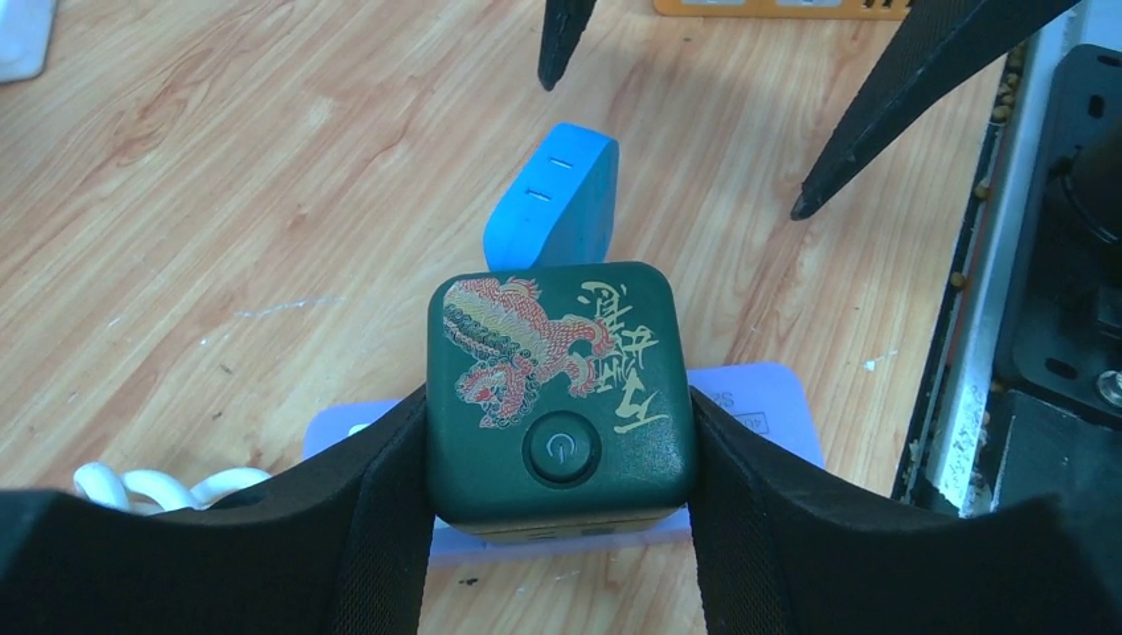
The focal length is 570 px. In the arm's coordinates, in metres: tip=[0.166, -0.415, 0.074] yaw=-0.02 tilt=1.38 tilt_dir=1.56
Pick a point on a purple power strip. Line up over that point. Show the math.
Purple power strip: at (753, 389)
Going straight down, the gripper lands at: (568, 394)
Gap right in the picture ≈ 0.058 m
Gap up in the picture ≈ 0.015 m
Picture right, in the arm's axes = (cos(yaw), sin(yaw)) = (cos(-0.02), sin(-0.02)) = (1.000, -0.020)
Picture up, in the arm's axes = (-sin(yaw), cos(yaw)) = (0.020, 1.000)
Move = gap right * picture right + gap up * picture up = 0.058 * (1.000, -0.020) + 0.015 * (0.020, 1.000) = (0.058, 0.014) m
Target = tip + move = (0.166, -0.415) + (0.058, 0.014) = (0.224, -0.401) m
Length of the move = sqrt(0.058^2 + 0.014^2) = 0.060 m
Lined up before the move (within 0.02 m)? 0.060 >= 0.02, so no
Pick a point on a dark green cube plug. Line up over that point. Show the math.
Dark green cube plug: at (562, 462)
Going straight down, the gripper lands at: (568, 394)
Gap right in the picture ≈ 0.002 m
Gap up in the picture ≈ -0.027 m
Picture right, in the arm's axes = (cos(yaw), sin(yaw)) = (cos(-0.02), sin(-0.02)) = (1.000, -0.020)
Picture up, in the arm's axes = (-sin(yaw), cos(yaw)) = (0.020, 1.000)
Move = gap right * picture right + gap up * picture up = 0.002 * (1.000, -0.020) + (-0.027) * (0.020, 1.000) = (0.001, -0.027) m
Target = tip + move = (0.166, -0.415) + (0.001, -0.027) = (0.167, -0.442) m
Length of the move = sqrt(0.001^2 + (-0.027)^2) = 0.027 m
Lined up before the move (within 0.02 m)? 0.027 >= 0.02, so no
